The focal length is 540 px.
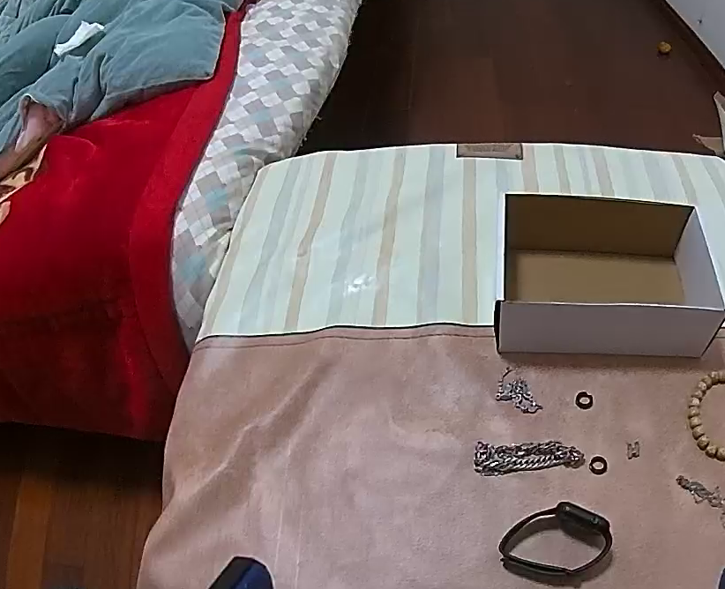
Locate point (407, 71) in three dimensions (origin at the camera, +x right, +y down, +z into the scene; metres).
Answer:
(0.106, -0.715, 1.627)

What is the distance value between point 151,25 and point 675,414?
92.3 cm

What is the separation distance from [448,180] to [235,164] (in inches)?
10.15

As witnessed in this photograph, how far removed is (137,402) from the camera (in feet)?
2.16

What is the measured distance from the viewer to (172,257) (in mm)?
553

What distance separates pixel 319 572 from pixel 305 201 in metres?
0.39

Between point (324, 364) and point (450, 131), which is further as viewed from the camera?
point (450, 131)

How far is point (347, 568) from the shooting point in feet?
1.13

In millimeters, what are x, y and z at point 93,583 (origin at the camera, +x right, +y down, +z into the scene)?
(-533, 484, 813)

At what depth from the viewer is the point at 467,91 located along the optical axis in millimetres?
1502

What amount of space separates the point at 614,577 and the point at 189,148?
0.63 meters

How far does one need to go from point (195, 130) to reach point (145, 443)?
0.61 m

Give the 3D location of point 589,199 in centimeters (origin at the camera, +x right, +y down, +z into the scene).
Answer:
(18.8, -8.7, 43.0)

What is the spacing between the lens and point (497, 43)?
1.69 m

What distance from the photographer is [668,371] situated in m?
0.39

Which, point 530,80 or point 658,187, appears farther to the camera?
point 530,80

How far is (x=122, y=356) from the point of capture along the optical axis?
2.029 feet

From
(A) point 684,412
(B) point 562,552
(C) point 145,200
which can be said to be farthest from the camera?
(C) point 145,200

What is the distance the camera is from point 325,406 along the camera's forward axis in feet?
1.41

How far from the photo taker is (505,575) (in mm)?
318

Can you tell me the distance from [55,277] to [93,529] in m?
0.56

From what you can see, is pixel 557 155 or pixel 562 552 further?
pixel 557 155

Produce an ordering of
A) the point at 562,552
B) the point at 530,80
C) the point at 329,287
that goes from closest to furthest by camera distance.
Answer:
the point at 562,552 → the point at 329,287 → the point at 530,80
